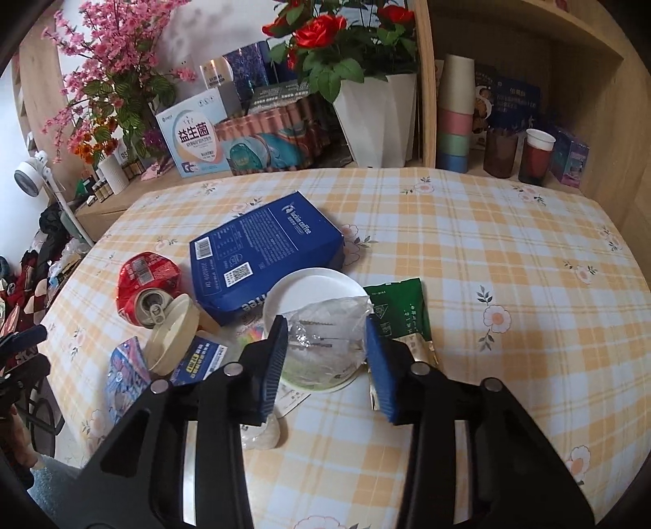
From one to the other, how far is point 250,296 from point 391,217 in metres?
0.200

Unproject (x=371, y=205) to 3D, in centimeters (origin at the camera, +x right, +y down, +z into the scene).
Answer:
(6.2, -7.6, 33.5)

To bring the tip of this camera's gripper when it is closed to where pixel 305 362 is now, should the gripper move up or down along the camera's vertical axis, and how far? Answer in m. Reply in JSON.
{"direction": "down", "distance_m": 0.022}

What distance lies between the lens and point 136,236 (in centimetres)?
41.8

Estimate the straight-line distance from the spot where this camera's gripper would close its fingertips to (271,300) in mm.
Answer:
51

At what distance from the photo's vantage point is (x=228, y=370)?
0.074 m

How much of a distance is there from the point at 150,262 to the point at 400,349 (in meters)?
0.313

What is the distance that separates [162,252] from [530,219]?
1.873ft

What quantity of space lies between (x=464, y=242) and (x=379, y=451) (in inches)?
9.17

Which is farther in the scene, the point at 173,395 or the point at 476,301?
the point at 476,301

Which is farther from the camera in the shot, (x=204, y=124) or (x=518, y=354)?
(x=204, y=124)

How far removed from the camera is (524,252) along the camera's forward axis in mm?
232

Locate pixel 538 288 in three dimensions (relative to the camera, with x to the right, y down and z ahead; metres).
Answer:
(0.227, 0.030, 0.196)

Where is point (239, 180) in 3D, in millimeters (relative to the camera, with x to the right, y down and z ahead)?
(-180, -166, 480)

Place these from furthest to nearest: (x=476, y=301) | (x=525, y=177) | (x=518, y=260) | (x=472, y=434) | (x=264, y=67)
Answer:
(x=264, y=67), (x=525, y=177), (x=518, y=260), (x=476, y=301), (x=472, y=434)

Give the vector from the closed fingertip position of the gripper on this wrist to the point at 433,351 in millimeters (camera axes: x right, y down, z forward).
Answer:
(84, 35, 47)

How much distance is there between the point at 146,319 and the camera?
213 mm

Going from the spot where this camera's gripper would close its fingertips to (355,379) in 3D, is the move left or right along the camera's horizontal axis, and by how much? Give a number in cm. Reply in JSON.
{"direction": "right", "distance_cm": 2.2}

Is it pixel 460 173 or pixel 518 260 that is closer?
pixel 518 260

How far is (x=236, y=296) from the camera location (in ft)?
0.688

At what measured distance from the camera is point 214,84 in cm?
53.6

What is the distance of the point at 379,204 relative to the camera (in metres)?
0.336

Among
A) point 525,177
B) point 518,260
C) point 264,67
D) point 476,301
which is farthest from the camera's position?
point 264,67

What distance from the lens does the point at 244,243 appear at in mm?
259

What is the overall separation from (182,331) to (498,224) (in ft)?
1.238

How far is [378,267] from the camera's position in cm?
25.6

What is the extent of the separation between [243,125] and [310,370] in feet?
1.546
